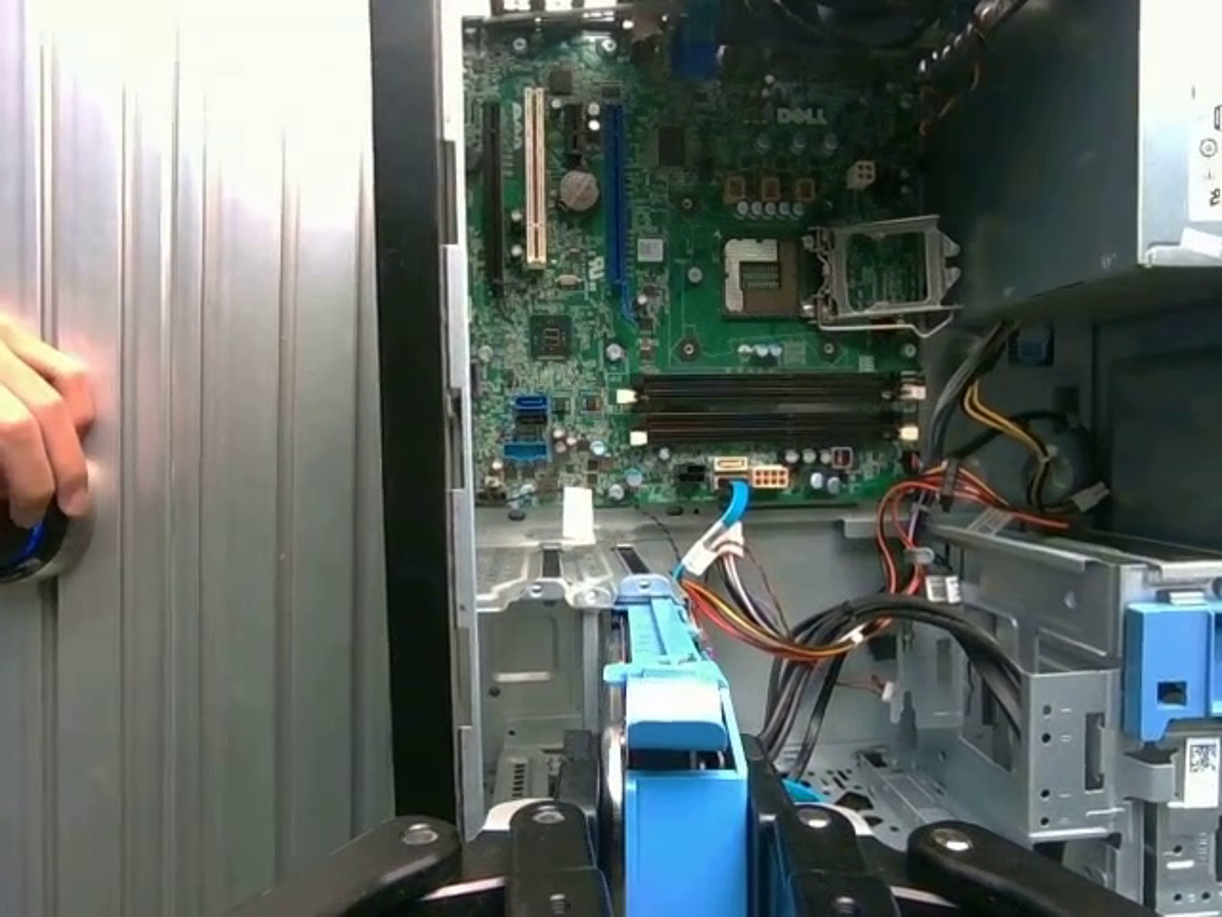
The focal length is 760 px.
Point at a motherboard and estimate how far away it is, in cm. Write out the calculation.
Location: (711, 276)
Edges: (709, 71), (709, 501)
Span in pixels = 501 - 71 = 430 px
Actual span ≈ 22.1 cm
Distance = focal length * actual span / span in pixels = 760 * 22.1 / 430 = 39.1 cm
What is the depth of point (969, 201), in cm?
36.3
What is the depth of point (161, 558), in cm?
39.2
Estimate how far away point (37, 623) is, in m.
0.387
